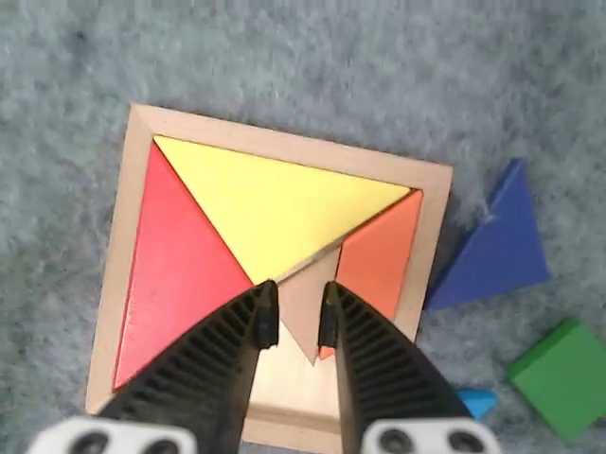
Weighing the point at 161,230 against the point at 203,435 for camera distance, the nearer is the point at 203,435.
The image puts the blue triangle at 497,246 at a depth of 163 mm.
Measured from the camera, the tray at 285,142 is 160 mm away.
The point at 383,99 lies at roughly 169 mm from the camera.
